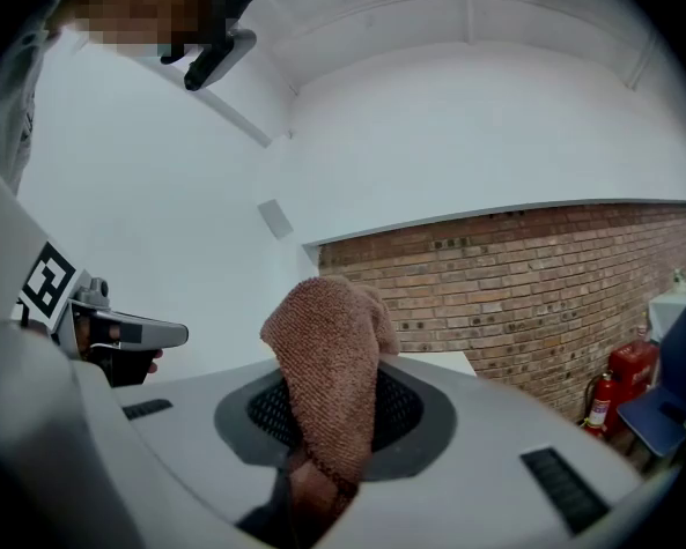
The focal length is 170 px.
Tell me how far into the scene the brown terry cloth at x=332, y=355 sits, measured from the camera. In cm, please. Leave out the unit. 7.0
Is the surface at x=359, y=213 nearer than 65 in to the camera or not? Yes.
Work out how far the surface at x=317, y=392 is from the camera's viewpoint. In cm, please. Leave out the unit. 6.9
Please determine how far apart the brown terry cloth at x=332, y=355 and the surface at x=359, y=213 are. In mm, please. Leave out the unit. 941
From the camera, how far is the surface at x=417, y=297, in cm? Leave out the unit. 91.3
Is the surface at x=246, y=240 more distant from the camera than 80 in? No.
